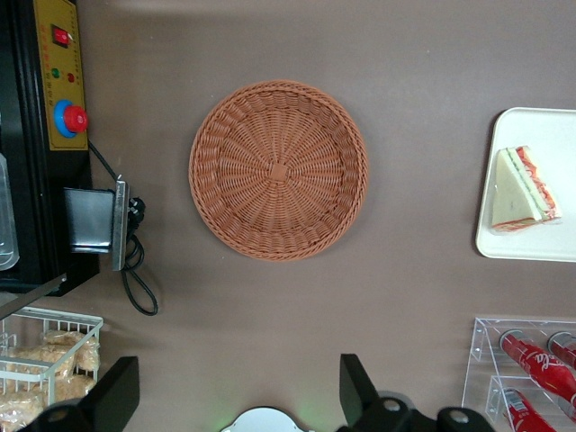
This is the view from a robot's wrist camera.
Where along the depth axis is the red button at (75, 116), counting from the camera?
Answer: 0.540 m or so.
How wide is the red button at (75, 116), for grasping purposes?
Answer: About 0.035 m, judging by the image.
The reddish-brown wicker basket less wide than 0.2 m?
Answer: No.
